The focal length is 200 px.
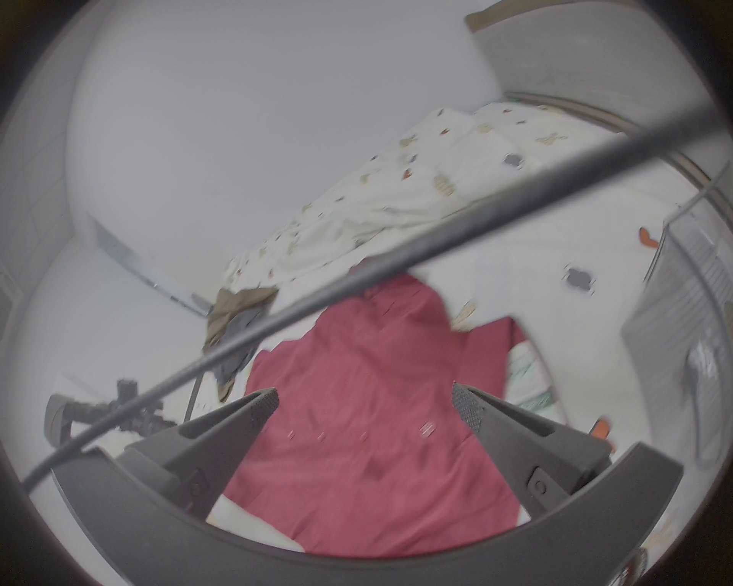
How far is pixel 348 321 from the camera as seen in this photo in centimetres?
35.2

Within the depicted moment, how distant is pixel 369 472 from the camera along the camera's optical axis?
193 mm

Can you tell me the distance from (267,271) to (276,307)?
342 mm

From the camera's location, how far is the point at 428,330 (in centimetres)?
23.0

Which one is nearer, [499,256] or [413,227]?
[499,256]

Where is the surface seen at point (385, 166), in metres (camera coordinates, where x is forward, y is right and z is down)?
(0.634, 0.072, -0.457)

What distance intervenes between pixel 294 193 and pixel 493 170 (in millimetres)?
961

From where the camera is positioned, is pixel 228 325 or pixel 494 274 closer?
pixel 494 274

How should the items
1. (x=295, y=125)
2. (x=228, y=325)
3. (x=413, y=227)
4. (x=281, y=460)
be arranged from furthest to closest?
(x=295, y=125), (x=228, y=325), (x=413, y=227), (x=281, y=460)

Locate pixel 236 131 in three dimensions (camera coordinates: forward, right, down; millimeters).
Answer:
(693, -632, -797)

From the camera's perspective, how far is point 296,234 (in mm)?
741

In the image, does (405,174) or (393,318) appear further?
(405,174)

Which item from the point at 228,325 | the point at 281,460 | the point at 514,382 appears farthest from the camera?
the point at 228,325

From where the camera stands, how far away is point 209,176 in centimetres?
86.4

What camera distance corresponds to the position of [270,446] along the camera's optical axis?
324 mm

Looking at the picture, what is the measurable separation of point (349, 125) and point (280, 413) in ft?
3.427

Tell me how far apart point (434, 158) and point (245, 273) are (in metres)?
1.100

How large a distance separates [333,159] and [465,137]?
2.109 ft

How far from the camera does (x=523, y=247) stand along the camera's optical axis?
24.2 cm

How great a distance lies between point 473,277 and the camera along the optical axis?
0.274 metres

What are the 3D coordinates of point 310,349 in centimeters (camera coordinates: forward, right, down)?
(39.2, -11.3, 11.4)

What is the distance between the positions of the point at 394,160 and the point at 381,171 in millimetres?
73

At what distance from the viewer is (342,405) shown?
29.2 cm
